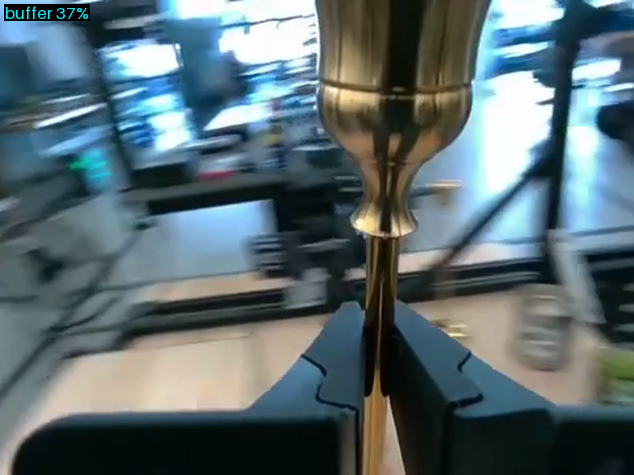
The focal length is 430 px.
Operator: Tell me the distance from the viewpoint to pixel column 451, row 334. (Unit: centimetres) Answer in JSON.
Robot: {"estimate_cm": 64.0}
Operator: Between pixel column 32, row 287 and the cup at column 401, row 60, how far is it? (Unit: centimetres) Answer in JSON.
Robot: {"estimate_cm": 262.4}
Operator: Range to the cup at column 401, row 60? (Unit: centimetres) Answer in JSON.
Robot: {"estimate_cm": 7.1}
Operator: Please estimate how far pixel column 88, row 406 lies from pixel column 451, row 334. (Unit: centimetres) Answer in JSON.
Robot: {"estimate_cm": 48.1}
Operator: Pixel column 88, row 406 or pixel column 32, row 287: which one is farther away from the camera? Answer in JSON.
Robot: {"estimate": "pixel column 32, row 287"}
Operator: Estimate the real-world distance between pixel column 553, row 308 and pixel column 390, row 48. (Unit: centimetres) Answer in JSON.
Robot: {"estimate_cm": 55.9}
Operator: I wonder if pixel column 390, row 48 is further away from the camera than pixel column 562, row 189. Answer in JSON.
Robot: {"estimate": false}
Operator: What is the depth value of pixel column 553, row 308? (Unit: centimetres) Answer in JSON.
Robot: {"estimate_cm": 53.3}
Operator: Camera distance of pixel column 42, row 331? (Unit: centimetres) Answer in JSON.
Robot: {"estimate_cm": 225.7}
